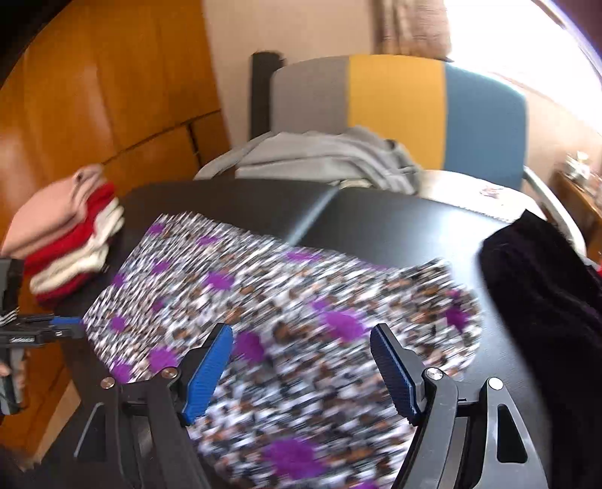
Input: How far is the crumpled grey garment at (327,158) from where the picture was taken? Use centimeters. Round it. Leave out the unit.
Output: 67
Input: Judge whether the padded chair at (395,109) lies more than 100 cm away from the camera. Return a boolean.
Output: false
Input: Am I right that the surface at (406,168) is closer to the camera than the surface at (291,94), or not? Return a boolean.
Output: true
